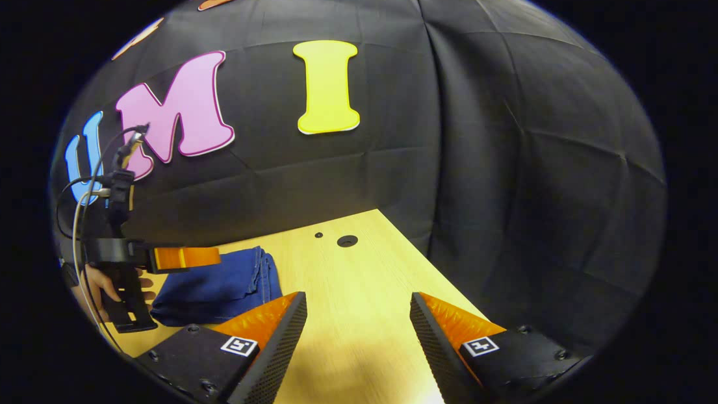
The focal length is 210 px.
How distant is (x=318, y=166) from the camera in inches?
21.11

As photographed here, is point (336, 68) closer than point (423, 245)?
Yes

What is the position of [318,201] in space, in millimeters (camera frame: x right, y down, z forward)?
(-117, -1, 595)

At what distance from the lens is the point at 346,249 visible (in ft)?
1.637

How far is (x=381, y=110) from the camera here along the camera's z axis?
51.8 centimetres

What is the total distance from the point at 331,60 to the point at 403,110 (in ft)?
0.856

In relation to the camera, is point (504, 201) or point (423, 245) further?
point (423, 245)

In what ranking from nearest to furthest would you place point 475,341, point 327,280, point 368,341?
point 475,341, point 368,341, point 327,280

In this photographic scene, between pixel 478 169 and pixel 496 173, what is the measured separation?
0.057m

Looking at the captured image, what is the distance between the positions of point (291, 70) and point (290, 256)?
0.537m

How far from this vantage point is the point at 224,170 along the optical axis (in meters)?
0.444

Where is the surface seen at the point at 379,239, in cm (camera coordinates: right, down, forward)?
(5.1, 10.7, 51.7)

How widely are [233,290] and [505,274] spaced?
2.664 ft

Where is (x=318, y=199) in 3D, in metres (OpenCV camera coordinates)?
(-0.118, -0.008, 0.590)

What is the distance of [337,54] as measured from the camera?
0.415 metres

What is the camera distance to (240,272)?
398 millimetres

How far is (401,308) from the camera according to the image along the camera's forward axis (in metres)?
0.305

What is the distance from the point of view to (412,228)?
2.394 ft

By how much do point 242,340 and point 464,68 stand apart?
0.785 metres

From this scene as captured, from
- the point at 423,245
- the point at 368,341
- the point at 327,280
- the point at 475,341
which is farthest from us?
the point at 423,245

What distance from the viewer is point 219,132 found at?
0.391 meters

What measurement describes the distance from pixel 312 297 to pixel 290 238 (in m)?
0.262

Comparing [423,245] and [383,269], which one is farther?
[423,245]
